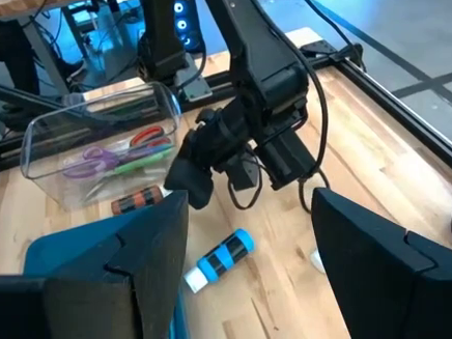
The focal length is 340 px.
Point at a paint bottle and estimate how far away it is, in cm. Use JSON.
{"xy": [234, 247], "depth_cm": 44.0}
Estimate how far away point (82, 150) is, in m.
0.649
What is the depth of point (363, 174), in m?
0.530
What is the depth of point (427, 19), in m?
2.481
